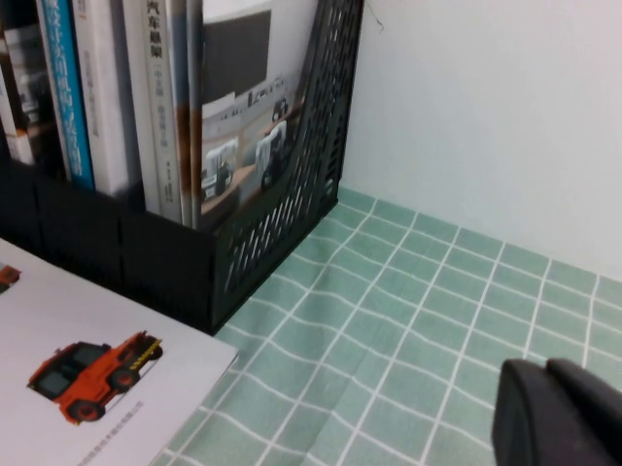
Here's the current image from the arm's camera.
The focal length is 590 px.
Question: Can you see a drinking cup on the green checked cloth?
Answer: No, there's no cup there.

Question: camera distance: pixel [174, 335] less than the perforated lattice side panel @ [292, 193]?
Answer: yep

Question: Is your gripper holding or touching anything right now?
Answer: No, my gripper doesn't appear to be holding or touching anything.

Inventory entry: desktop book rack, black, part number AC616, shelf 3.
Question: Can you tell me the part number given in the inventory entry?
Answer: The part number is AC616.

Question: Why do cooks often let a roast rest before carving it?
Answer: Resting helps the meat hold on to more of its juices when it is cut.

Question: Which of pixel [475, 49] and pixel [35, 363] is at the front, depth-wise? Reply in plain English.
Answer: Pixel [35, 363], by the look of it.

Question: pixel [51, 406] vs pixel [358, 316], which is further away
Reply in plain English.
Answer: It's pixel [358, 316].

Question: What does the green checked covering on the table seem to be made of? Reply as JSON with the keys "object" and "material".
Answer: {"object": "green checked covering", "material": "fabric"}

Question: the depth at pixel [47, 401], in cm? Reply in plain English.
Answer: That's 40.0 centimeters.

